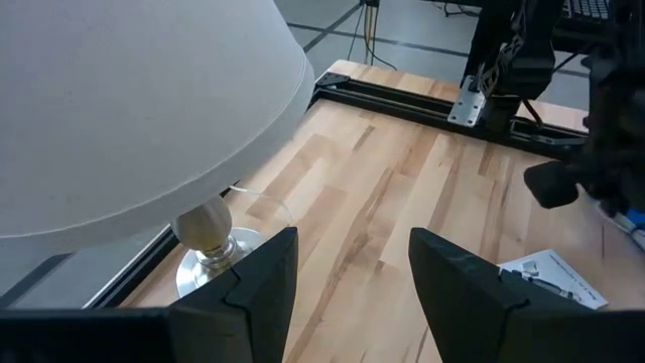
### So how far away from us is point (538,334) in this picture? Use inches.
Roughly 2 inches from the viewpoint.

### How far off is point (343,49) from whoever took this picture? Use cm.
It's 288 centimetres away.

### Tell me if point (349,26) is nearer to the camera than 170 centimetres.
No.

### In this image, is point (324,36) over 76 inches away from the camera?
Yes.

